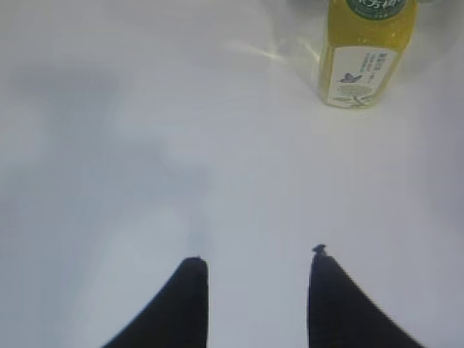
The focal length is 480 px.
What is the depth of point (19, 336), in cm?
43.3
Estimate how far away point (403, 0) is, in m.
0.306
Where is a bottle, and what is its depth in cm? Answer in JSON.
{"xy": [372, 6], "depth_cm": 30.8}
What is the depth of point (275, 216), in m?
0.442
